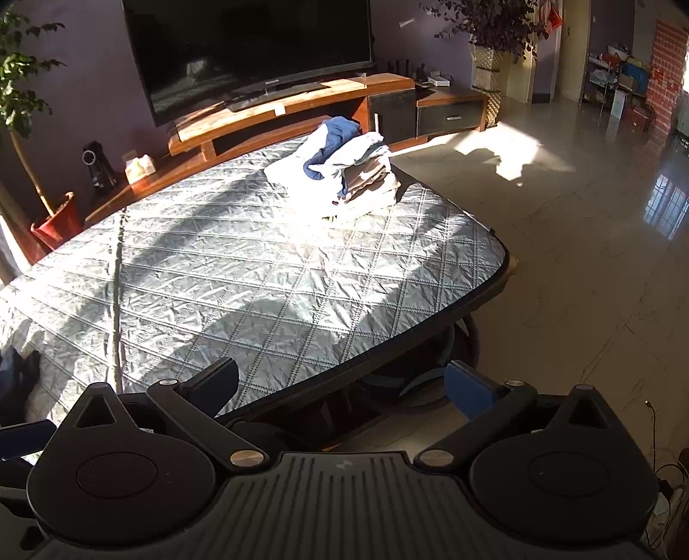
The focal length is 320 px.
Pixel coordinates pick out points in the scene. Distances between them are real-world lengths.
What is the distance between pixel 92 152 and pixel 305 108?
3.151 feet

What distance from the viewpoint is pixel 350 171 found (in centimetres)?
48.5

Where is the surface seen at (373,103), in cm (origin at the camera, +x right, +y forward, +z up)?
(13.8, 133.0, 87.2)

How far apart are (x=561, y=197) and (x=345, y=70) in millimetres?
1228

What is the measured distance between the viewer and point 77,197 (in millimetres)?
1054

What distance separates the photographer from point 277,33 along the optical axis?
103.2cm

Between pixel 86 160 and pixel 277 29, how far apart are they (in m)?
0.994

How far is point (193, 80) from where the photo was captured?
3.299ft

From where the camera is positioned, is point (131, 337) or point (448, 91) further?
point (448, 91)

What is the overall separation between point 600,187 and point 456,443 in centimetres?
203.9

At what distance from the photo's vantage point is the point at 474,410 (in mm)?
102

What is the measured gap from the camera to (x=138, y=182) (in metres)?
1.128

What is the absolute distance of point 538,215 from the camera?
1.179 metres

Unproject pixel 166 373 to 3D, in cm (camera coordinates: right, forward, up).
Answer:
(-23.9, 37.8, -11.4)

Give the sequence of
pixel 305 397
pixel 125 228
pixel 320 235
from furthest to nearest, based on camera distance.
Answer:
pixel 125 228, pixel 320 235, pixel 305 397

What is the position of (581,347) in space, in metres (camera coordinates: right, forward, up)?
(0.718, 0.763, -0.177)

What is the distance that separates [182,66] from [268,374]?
1268 mm

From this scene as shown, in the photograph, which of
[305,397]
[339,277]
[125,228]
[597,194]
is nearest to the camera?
[305,397]

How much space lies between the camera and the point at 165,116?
3.428ft

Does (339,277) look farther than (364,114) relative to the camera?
No

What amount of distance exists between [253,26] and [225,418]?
1406 millimetres

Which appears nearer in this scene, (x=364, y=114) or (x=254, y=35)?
(x=254, y=35)

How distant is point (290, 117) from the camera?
1267 mm
